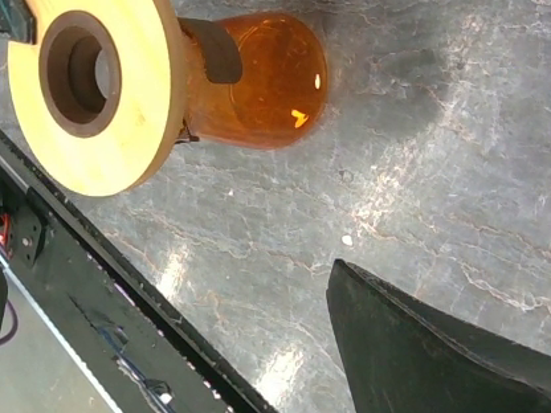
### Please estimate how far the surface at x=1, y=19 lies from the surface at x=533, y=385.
Roughly 11.6 inches.

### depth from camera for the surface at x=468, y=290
Roughly 13.4 inches.

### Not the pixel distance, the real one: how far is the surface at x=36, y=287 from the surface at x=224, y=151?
Roughly 13.0 inches.

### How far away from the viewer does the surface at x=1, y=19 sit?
Roughly 11.1 inches.

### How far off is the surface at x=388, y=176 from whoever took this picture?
Roughly 14.1 inches.

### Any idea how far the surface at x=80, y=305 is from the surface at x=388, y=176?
Roughly 14.2 inches.

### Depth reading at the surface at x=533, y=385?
Roughly 3.1 inches.

